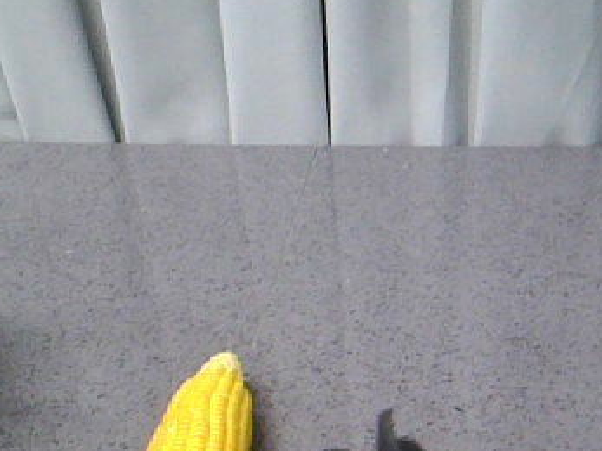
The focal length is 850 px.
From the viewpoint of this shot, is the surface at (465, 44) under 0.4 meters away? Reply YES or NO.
NO
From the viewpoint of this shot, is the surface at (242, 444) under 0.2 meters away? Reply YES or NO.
NO
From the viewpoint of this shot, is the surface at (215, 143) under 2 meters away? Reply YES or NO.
YES
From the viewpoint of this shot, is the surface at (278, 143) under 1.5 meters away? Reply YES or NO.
YES
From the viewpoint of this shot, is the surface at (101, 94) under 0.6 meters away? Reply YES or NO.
NO
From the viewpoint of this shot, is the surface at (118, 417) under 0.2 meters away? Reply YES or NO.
NO
